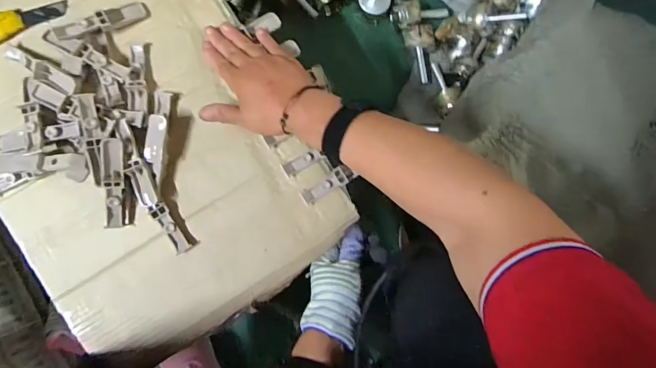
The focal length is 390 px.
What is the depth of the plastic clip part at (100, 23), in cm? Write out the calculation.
Edge pixels: (53, 33), (149, 10)
Physical span ≈ 11.2 cm
Span in the image = √((149 - 53)² + (33 - 10)²) = 99 px
Distance = focal length · physical span / span in the image = 390 · 11.2 / 99 = 44.1 cm
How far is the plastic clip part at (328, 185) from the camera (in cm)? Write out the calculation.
Edge pixels: (304, 201), (350, 169)
Physical span ≈ 6.7 cm
Span in the image = √((350 - 304)² + (201 - 169)²) = 56 px
Distance = focal length · physical span / span in the image = 390 · 6.7 / 56 = 46.7 cm
